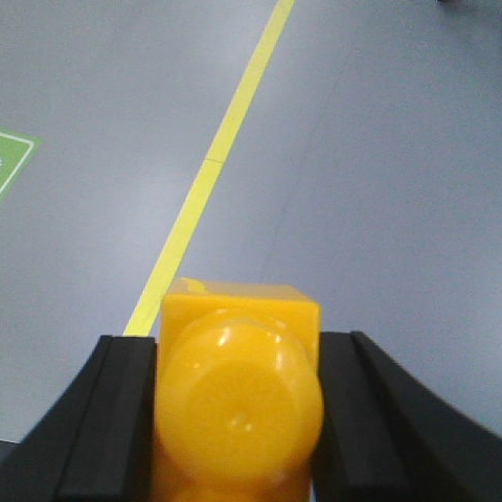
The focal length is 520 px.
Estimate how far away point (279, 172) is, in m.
1.403
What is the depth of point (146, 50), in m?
1.661
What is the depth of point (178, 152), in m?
1.448
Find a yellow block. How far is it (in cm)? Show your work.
Position in the image: (238, 407)
Endpoints: (156, 390), (320, 394)
Apparent size = √((320 - 156)² + (394 - 390)²) = 164 px
Actual size ≈ 3.1 cm
Distance = focal length × actual size / apparent size = 520 × 3.1 / 164 = 9.8 cm
